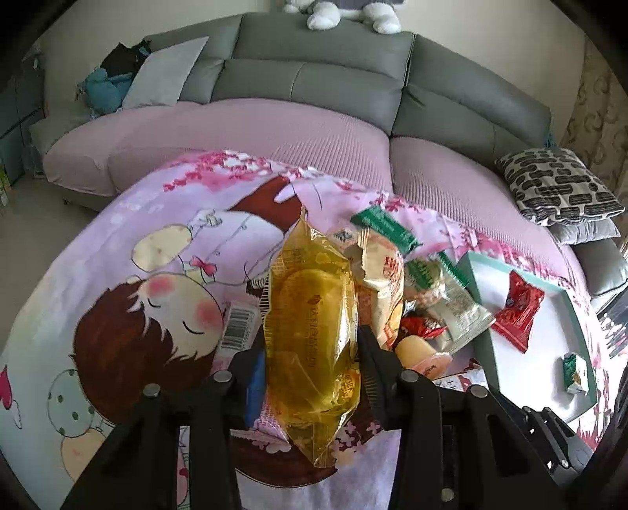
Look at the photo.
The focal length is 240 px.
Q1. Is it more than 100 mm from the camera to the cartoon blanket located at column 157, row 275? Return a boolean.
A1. True

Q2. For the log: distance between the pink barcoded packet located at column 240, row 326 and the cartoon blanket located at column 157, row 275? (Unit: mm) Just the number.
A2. 104

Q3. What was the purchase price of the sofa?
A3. The price of the sofa cannot be determined from the photo.

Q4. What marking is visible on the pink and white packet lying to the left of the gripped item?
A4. A black-and-white barcode

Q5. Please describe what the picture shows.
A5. A gripper holds a yellow transparent package above a table covered with a cartoon-printed cloth, on which other packaged items and a green-rimmed white tray rest, with a grey and pink sofa in the background.

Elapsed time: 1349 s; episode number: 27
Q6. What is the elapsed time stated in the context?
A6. The elapsed time is 1349 s.

